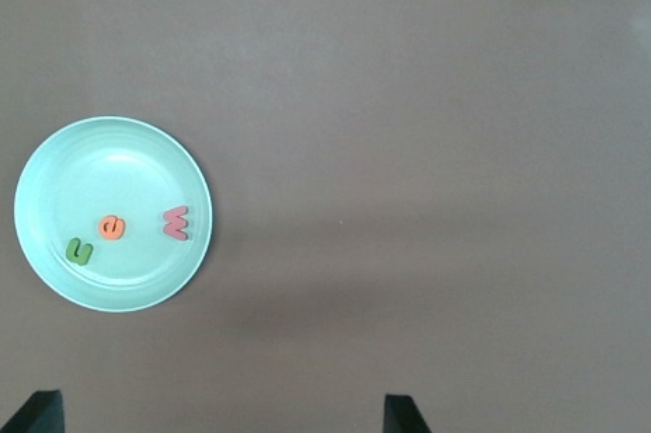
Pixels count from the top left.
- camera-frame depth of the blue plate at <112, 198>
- That's 56 centimeters.
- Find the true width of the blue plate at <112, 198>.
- It measures about 20 centimeters.
